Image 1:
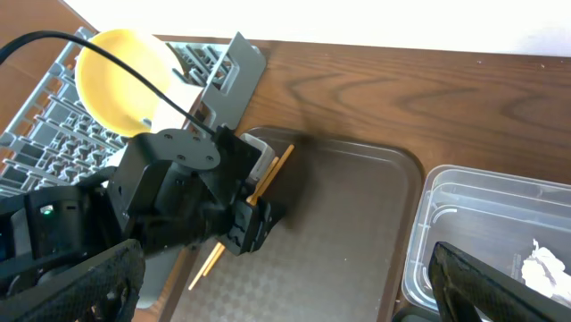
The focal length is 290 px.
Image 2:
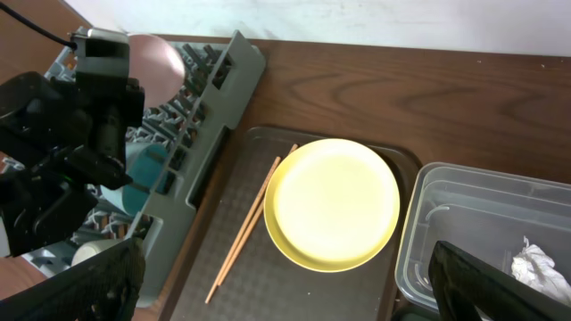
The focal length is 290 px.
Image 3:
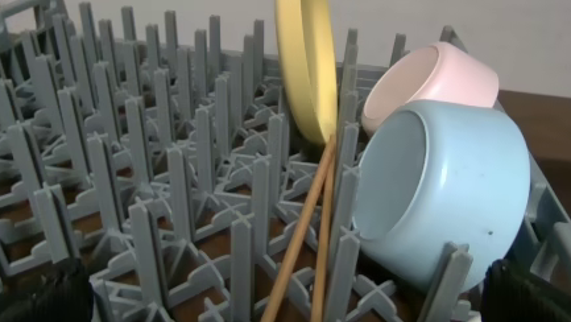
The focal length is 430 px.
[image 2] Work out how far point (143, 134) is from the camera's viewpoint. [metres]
0.575
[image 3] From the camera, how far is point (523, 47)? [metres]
0.552
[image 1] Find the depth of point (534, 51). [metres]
0.394
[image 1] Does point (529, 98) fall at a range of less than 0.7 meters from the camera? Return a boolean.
true
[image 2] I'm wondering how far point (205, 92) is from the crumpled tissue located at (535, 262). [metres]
0.460
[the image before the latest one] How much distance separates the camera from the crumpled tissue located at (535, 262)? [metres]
0.294
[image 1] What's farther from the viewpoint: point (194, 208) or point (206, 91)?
point (206, 91)
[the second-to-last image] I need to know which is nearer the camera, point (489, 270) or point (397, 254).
point (489, 270)
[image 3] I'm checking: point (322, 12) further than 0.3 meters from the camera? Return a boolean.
true
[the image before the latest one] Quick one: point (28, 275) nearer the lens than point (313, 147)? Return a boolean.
false
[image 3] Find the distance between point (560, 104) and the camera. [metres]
0.558
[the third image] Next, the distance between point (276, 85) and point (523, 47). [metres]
0.332
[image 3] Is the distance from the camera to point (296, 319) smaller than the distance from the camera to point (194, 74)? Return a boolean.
true
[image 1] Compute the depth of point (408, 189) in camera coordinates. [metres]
0.380
